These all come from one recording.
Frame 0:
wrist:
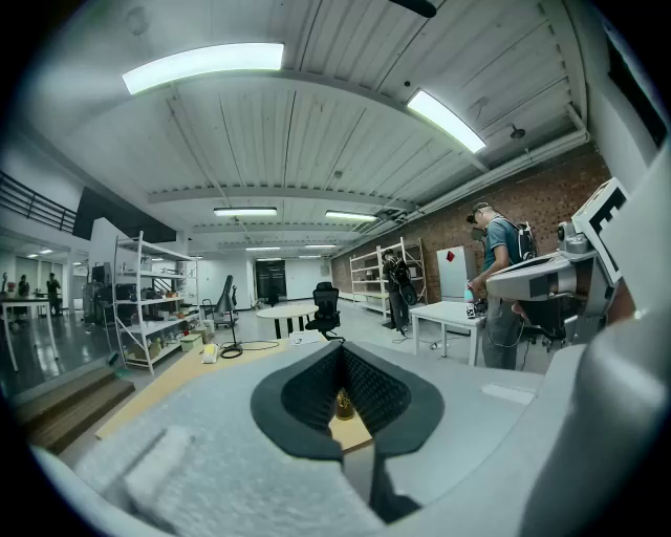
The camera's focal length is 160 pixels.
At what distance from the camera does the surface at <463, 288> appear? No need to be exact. From the lens, the surface at <463, 288> is about 7 ft away.
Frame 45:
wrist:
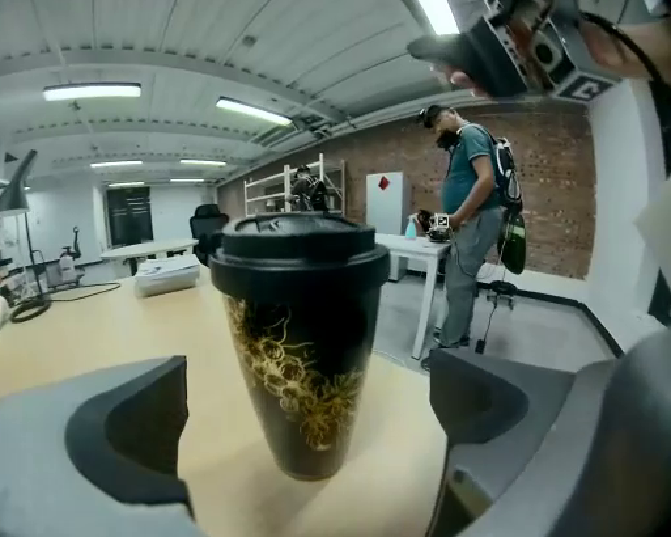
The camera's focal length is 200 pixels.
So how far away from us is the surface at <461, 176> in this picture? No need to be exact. From the viewpoint of this photo, the surface at <461, 176> is 3 ft away.
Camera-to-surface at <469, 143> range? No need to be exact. The distance between the lens and the surface at <469, 143> is 3 ft.
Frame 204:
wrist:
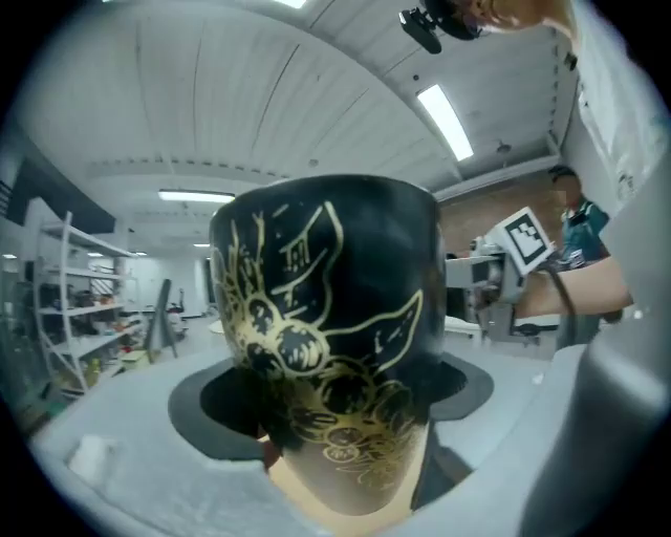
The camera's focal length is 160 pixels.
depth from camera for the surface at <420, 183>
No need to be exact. The distance from the camera to the surface at <420, 183> comes out to 8 ft.
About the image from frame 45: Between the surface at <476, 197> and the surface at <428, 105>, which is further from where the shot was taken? Between the surface at <428, 105> and the surface at <476, 197>, the greater distance from the camera belongs to the surface at <428, 105>.
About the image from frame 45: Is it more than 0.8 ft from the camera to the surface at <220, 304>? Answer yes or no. yes
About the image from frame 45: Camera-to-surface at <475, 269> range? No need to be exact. Judging by eye, the surface at <475, 269> is 3 ft from the camera.
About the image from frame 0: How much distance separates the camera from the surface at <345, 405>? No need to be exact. The range from the camera to the surface at <345, 405> is 1 ft.
